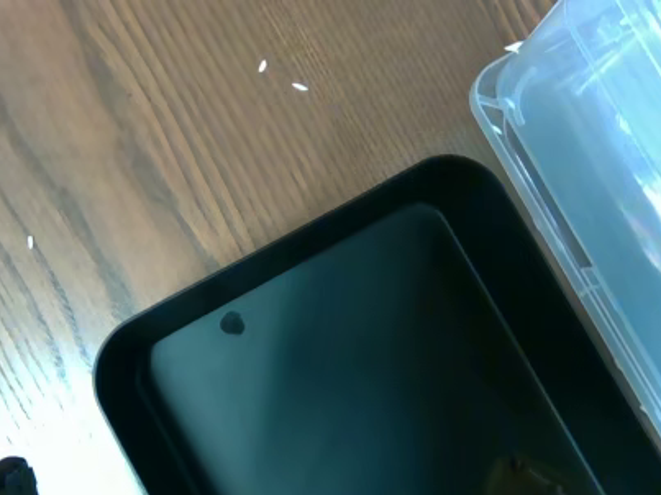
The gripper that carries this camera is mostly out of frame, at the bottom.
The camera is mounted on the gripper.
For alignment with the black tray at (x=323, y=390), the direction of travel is right.
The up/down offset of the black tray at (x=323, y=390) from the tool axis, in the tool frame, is 8 centimetres down.
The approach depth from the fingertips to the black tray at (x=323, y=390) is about 14 centimetres.
